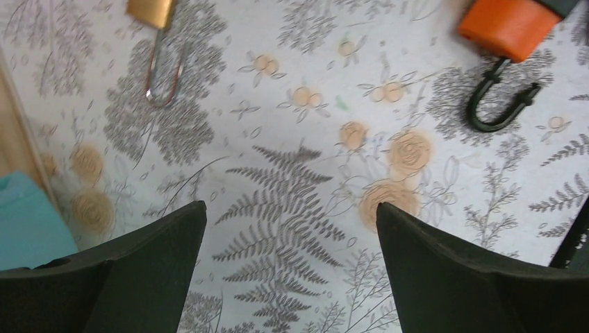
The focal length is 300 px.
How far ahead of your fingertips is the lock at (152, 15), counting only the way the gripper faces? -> approx. 12.7cm
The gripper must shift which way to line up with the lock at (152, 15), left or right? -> left
